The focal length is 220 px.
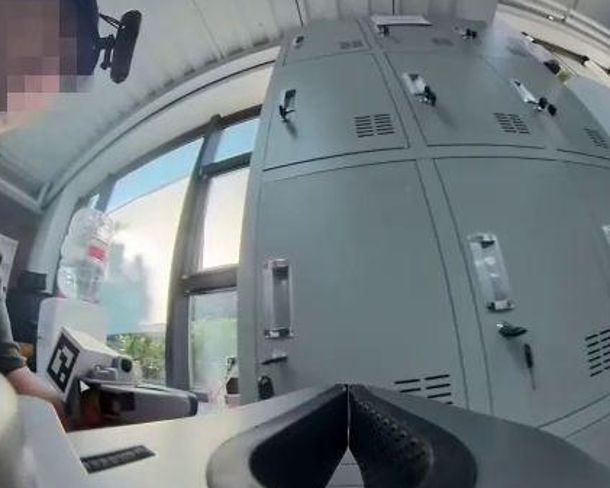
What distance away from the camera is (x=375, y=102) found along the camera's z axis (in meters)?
0.407

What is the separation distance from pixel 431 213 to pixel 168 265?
1626 mm

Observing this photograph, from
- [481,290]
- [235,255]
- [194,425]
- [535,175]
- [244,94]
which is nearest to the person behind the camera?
[194,425]

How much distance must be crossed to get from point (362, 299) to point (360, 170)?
20.6 centimetres

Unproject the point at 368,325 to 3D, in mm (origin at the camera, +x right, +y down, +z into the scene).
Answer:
(75, 98, 244)

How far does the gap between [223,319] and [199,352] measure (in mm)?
265

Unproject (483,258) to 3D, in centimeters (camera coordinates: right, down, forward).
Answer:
(23.2, 1.3, 22.7)

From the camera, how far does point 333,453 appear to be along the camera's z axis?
0.072 m

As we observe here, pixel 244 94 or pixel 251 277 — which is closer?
pixel 251 277

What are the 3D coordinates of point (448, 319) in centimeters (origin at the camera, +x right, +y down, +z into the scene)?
(16.9, 8.9, 21.4)

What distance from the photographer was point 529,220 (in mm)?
221

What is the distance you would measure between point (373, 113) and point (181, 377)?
4.870ft

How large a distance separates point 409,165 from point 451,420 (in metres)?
0.350

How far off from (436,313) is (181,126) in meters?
2.555

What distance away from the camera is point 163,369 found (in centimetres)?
118.7

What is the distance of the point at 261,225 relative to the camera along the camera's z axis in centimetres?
35.3

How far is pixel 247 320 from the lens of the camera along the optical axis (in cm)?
29.6

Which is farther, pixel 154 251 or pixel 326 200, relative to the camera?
pixel 154 251

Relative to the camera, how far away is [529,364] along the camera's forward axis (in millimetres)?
153

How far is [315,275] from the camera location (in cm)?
29.1

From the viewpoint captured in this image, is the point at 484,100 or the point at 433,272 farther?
the point at 484,100

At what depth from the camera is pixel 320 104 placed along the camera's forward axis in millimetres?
445

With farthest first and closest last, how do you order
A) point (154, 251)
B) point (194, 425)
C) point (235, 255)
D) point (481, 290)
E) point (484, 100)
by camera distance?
point (154, 251) > point (235, 255) > point (484, 100) > point (481, 290) > point (194, 425)
